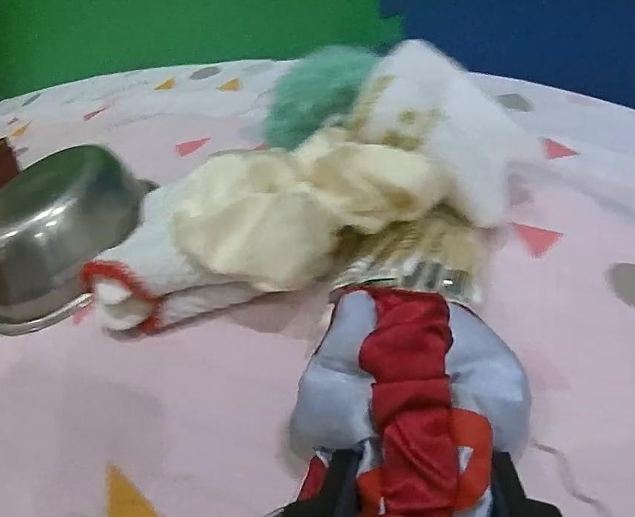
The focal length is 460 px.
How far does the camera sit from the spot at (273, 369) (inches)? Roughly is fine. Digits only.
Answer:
6
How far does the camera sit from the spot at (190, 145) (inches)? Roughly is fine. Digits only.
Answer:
12
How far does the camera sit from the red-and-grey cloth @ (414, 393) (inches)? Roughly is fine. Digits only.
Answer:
4
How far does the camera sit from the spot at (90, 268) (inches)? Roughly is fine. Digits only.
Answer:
7
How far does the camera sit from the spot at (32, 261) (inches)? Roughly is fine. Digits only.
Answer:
7
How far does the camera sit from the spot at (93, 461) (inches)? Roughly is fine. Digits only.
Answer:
5
